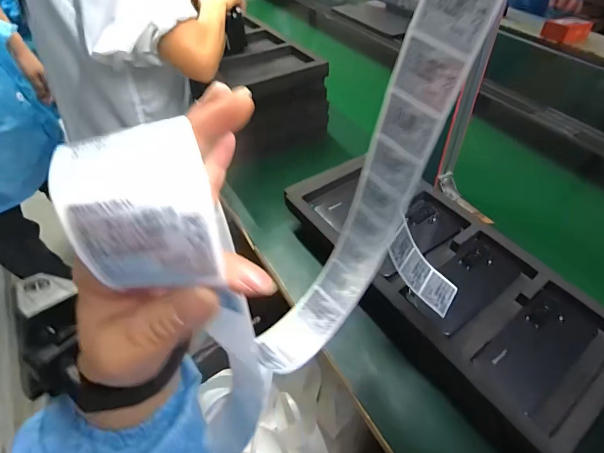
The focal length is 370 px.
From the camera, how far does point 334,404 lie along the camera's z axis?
2.217 ft

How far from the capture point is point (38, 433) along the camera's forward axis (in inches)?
9.69

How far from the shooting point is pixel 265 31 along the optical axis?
0.860 meters

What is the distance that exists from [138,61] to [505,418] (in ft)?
2.168

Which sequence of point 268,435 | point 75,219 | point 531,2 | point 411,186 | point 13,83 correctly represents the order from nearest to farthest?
point 75,219 → point 411,186 → point 268,435 → point 13,83 → point 531,2

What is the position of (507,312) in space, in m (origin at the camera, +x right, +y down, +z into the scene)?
(0.277, 0.115, 0.492)

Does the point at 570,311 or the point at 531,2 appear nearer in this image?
the point at 570,311

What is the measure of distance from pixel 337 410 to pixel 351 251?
431 millimetres

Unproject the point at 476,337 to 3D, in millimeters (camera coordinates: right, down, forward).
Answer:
(221, 139, 469)

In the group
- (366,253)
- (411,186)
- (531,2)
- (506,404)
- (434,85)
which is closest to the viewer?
(434,85)

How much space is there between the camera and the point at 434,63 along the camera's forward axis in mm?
206

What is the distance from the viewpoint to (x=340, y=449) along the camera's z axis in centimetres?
63.8

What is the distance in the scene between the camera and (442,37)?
196mm

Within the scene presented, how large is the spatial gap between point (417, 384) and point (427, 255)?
7.24 inches

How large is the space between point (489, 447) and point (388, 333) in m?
0.169

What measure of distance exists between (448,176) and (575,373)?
0.380 metres

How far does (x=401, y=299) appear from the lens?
498mm

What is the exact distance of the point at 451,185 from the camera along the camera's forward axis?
70.9 cm

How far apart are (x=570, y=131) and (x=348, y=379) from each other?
2.853ft

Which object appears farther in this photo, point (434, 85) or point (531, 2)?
point (531, 2)

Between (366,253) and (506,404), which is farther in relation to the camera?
(506,404)

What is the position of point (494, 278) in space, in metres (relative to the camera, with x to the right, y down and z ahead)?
(0.282, 0.074, 0.530)

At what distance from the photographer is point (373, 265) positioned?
0.340 m
